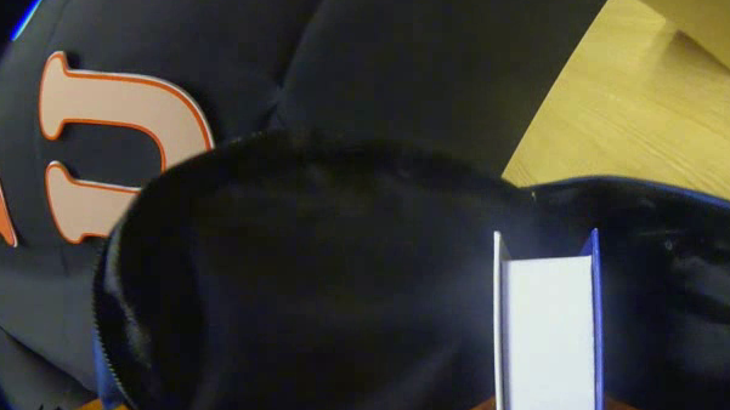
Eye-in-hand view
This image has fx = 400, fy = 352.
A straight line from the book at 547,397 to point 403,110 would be thirty-eight centimetres long.
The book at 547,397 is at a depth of ten centimetres.
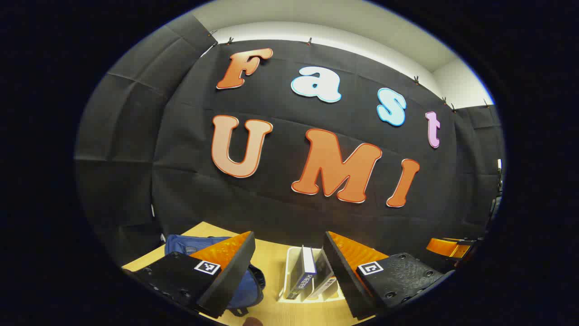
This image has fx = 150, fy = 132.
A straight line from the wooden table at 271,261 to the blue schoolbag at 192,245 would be thirty-eight centimetres long.
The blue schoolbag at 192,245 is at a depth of forty-one centimetres.
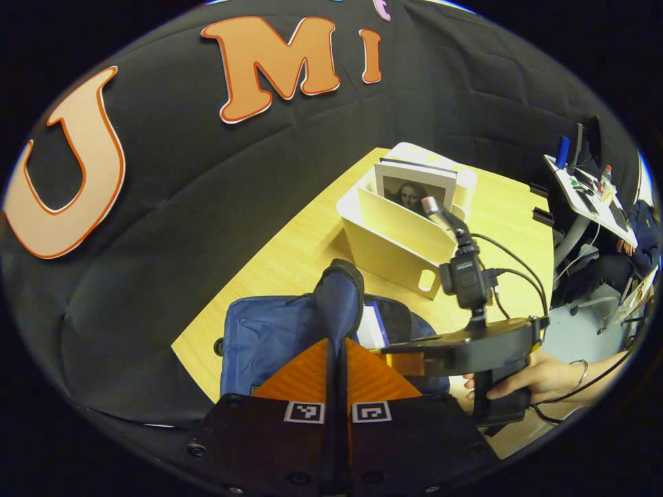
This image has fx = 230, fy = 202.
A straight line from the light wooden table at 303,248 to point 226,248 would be twenty-one centimetres long.
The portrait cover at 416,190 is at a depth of forty centimetres.
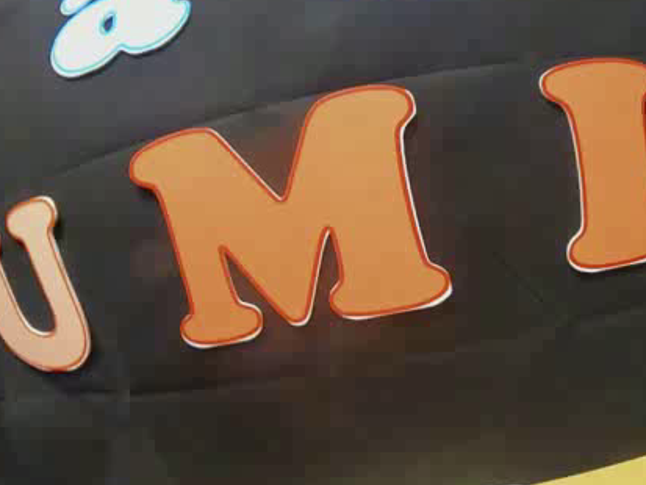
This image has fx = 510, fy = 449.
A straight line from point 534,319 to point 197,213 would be forty-five centimetres long.
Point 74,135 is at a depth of sixty-four centimetres.
